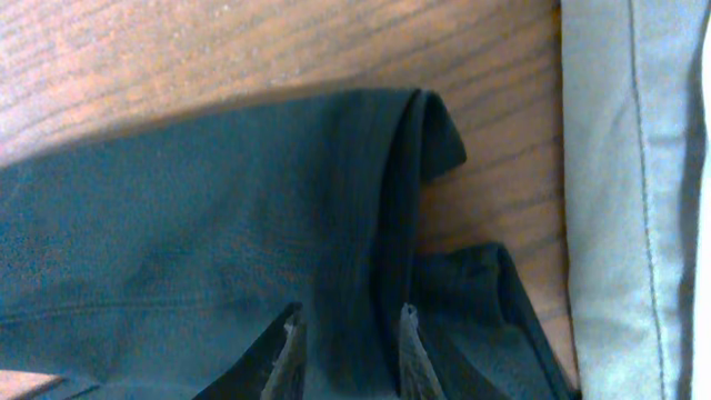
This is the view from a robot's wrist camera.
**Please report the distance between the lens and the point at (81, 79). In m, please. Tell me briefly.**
Seen from the camera, the point at (81, 79) lies at a depth of 0.13 meters.

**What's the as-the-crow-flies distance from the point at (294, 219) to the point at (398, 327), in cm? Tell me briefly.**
A string stretched from the point at (294, 219) to the point at (398, 327) would measure 5 centimeters.

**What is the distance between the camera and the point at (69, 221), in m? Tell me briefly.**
Relative to the camera, the point at (69, 221) sits at a depth of 0.13 meters.

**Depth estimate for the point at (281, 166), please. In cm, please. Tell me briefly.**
Seen from the camera, the point at (281, 166) lies at a depth of 12 centimeters.

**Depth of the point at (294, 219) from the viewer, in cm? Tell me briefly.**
The camera sees the point at (294, 219) at a depth of 11 centimeters.

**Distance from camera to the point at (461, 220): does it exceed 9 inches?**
no

